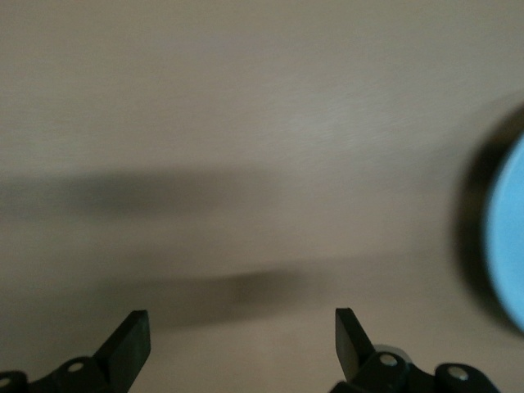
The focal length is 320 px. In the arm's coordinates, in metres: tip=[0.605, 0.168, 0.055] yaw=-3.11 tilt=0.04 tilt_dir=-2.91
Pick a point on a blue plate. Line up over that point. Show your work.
Blue plate: at (504, 214)
Where the gripper would land: (243, 273)
Error right in the image ≈ 0.187 m
Error up in the image ≈ 0.039 m
Image right, in the arm's axes = (cos(yaw), sin(yaw)) = (cos(-3.11), sin(-3.11)) = (-1.000, -0.032)
Image up, in the arm's axes = (-sin(yaw), cos(yaw)) = (0.032, -1.000)
Move = error right * image right + error up * image up = 0.187 * (-1.000, -0.032) + 0.039 * (0.032, -1.000) = (-0.186, -0.045) m
New position = tip + move = (0.605, 0.168) + (-0.186, -0.045) = (0.419, 0.123) m
Length of the move = sqrt((-0.186)^2 + (-0.045)^2) = 0.191 m
Lined up already (within 0.02 m)? 0.191 >= 0.02, so no
